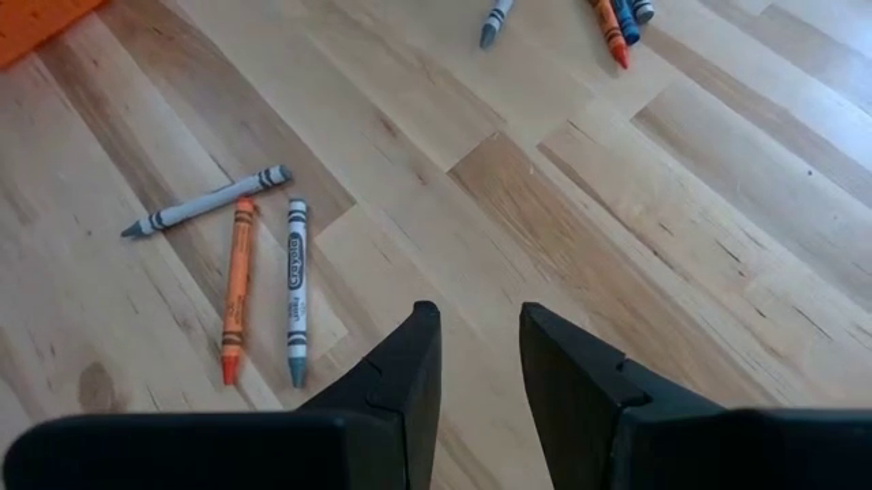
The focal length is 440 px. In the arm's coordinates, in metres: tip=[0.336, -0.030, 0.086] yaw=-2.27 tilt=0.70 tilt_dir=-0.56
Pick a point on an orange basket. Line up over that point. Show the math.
Orange basket: at (34, 25)
Spot straight below the gripper: (493, 355)
Gap right in the picture: about -0.273 m
Gap up in the picture: about 0.197 m
Picture right, in the arm's axes = (cos(yaw), sin(yaw)) = (cos(-2.27), sin(-2.27)) = (-0.644, -0.765)
Picture up, in the arm's axes = (-sin(yaw), cos(yaw)) = (0.765, -0.644)
Move = gap right * picture right + gap up * picture up = -0.273 * (-0.644, -0.765) + 0.197 * (0.765, -0.644) = (0.327, 0.082) m
Target = tip + move = (0.336, -0.030) + (0.327, 0.082) = (0.663, 0.052) m
Length of the move = sqrt(0.327^2 + 0.082^2) = 0.337 m
Lined up before the move (within 0.02 m)? 0.337 >= 0.02, so no
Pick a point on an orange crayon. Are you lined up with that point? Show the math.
Orange crayon: at (243, 218)
Spot straight below the gripper: (493, 355)
Gap right in the picture: about -0.124 m
Gap up in the picture: about 0.068 m
Picture right, in the arm's axes = (cos(yaw), sin(yaw)) = (cos(-2.27), sin(-2.27)) = (-0.644, -0.765)
Picture up, in the arm's axes = (-sin(yaw), cos(yaw)) = (0.765, -0.644)
Move = gap right * picture right + gap up * picture up = -0.124 * (-0.644, -0.765) + 0.068 * (0.765, -0.644) = (0.132, 0.051) m
Target = tip + move = (0.336, -0.030) + (0.132, 0.051) = (0.468, 0.021) m
Length of the move = sqrt(0.132^2 + 0.051^2) = 0.142 m
Lined up (within 0.02 m)? 0.142 >= 0.02, so no
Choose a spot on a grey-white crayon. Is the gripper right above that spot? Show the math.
Grey-white crayon: at (274, 176)
Spot straight below the gripper: (493, 355)
Gap right in the picture: about -0.109 m
Gap up in the picture: about 0.091 m
Picture right, in the arm's axes = (cos(yaw), sin(yaw)) = (cos(-2.27), sin(-2.27)) = (-0.644, -0.765)
Picture up, in the arm's axes = (-sin(yaw), cos(yaw)) = (0.765, -0.644)
Move = gap right * picture right + gap up * picture up = -0.109 * (-0.644, -0.765) + 0.091 * (0.765, -0.644) = (0.140, 0.025) m
Target = tip + move = (0.336, -0.030) + (0.140, 0.025) = (0.476, -0.005) m
Length of the move = sqrt(0.140^2 + 0.025^2) = 0.142 m
Lined up (within 0.02 m)? 0.142 >= 0.02, so no
